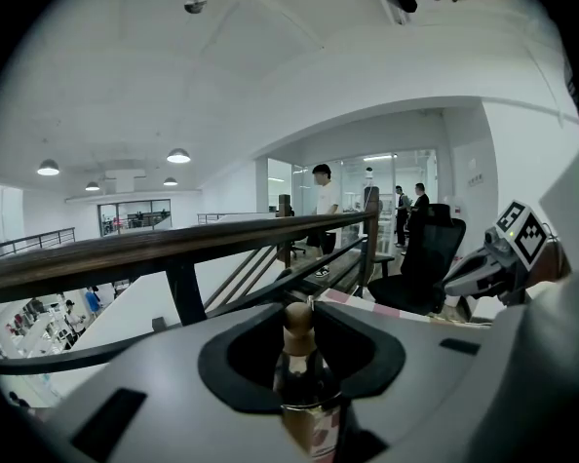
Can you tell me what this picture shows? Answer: A wide-angle view from a gripper on an upper level of a bright white building, with a railing, an office chair, a few people and a lower floor off to the left.
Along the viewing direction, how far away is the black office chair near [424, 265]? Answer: About 0.89 m
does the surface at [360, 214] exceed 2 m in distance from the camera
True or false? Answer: False
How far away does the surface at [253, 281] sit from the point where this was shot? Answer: About 2.11 m
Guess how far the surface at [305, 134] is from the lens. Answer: About 1.94 m
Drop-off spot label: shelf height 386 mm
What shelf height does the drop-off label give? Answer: The label gives a shelf height of 386 mm.
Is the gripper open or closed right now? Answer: It is closed around a tan, rounded object.
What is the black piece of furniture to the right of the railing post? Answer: An office chair
